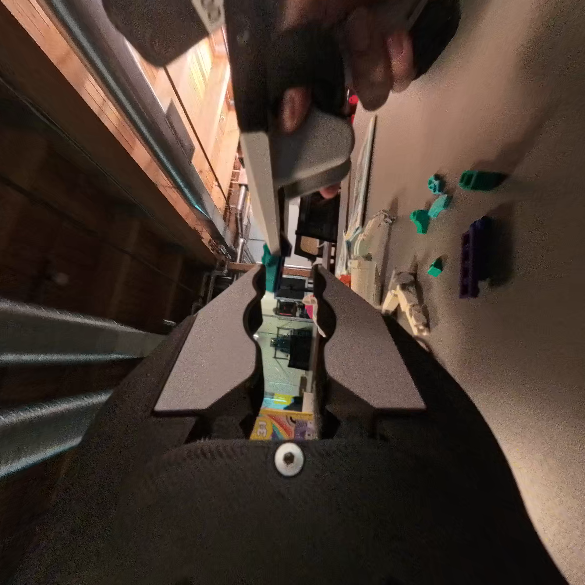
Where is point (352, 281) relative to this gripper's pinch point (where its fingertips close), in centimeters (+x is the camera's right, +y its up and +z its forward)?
(6.3, -0.3, 10.5)

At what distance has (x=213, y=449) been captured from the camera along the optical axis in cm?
5.2

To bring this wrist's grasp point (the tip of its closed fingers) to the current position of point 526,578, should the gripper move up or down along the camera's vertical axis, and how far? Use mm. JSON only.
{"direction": "down", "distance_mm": 58}

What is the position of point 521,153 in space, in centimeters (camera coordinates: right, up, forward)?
(9.4, 5.7, 10.1)

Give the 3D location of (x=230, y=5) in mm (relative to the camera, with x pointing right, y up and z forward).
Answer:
(-27, 123, 105)

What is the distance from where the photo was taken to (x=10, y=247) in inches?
86.06

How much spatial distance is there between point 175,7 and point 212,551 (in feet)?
0.80

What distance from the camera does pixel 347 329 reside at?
0.09m

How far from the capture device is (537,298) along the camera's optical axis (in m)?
0.09

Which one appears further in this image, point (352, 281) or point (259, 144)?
point (352, 281)

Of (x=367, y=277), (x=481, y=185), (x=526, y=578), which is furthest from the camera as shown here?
(x=367, y=277)

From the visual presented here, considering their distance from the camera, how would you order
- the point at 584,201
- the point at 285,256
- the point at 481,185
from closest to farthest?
1. the point at 584,201
2. the point at 481,185
3. the point at 285,256

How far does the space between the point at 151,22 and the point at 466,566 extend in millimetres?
258

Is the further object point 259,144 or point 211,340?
point 259,144

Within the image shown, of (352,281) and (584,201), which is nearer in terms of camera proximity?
(584,201)

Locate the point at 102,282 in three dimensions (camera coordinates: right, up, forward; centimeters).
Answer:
(-238.1, 12.8, 307.1)

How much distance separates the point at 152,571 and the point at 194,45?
0.834ft

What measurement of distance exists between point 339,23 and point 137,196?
143.52 inches

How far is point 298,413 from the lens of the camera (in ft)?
1.27

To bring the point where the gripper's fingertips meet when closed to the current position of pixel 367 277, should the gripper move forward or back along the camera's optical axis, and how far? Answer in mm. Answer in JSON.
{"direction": "forward", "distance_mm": 98}

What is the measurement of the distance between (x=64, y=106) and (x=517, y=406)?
10.287 feet

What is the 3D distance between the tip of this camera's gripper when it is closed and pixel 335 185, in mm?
67

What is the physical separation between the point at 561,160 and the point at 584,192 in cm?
1.7

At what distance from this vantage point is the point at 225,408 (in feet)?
0.21

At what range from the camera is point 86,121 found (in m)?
2.18

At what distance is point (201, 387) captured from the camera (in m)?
0.07

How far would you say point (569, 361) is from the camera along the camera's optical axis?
0.07 m
